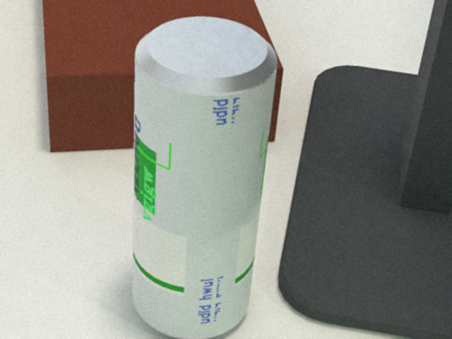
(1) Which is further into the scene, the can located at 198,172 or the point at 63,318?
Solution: point at 63,318
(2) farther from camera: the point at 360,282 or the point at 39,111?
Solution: point at 39,111
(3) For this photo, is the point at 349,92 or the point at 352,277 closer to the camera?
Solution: point at 352,277
